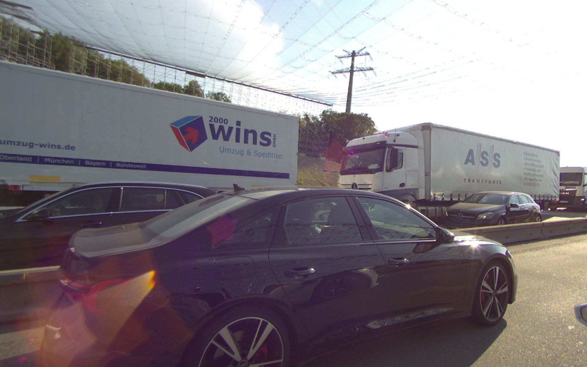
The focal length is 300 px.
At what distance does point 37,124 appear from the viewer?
6292 millimetres

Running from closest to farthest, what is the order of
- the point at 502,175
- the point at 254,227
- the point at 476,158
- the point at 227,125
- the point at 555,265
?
1. the point at 254,227
2. the point at 555,265
3. the point at 227,125
4. the point at 476,158
5. the point at 502,175

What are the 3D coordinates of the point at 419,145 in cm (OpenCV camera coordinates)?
(500, -145, 1204)

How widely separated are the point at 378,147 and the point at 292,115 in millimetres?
4603

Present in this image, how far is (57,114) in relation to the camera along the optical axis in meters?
6.47

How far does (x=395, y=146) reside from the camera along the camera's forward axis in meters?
11.4

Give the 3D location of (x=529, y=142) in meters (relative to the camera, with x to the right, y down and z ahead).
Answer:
(13.54, -2.23, 17.35)

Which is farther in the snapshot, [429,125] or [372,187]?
[429,125]

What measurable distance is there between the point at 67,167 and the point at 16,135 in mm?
1003

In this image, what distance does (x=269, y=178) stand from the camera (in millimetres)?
9111

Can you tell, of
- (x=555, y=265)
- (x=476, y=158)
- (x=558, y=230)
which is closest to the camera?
(x=555, y=265)

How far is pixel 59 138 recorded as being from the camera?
6496 millimetres

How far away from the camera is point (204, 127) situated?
8.07 metres

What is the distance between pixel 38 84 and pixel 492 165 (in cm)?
1750

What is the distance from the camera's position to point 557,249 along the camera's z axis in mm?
7628

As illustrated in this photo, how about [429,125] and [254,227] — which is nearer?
[254,227]

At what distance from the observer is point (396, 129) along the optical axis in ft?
39.6

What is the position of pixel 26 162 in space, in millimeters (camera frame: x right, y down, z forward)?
(-5460, -402, 6240)

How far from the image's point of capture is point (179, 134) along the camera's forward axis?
7756mm

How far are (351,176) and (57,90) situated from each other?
361 inches

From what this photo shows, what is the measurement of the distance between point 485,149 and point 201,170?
44.3 feet

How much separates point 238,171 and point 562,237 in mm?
10005

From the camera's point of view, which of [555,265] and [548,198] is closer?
[555,265]
